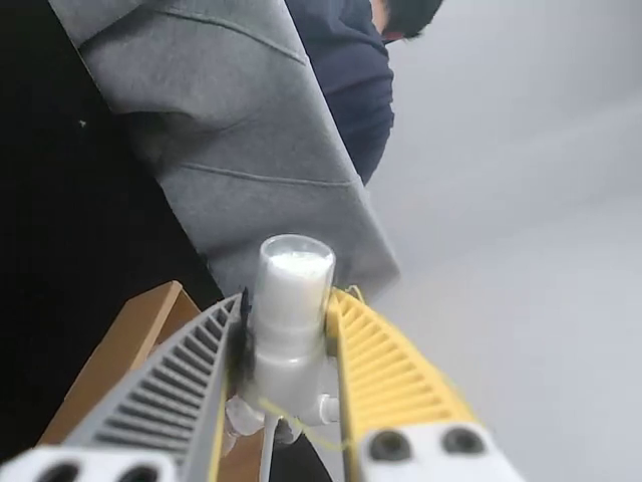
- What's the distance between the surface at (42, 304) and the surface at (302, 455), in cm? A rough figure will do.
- About 39 centimetres.
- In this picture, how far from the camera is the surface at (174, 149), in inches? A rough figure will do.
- Somewhere near 19 inches.
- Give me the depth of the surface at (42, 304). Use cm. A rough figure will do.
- About 30 centimetres.
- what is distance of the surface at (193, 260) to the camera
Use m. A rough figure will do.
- 0.50 metres.
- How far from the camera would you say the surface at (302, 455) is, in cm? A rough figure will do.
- It's 57 centimetres away.
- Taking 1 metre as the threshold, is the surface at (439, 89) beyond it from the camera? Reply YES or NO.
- YES
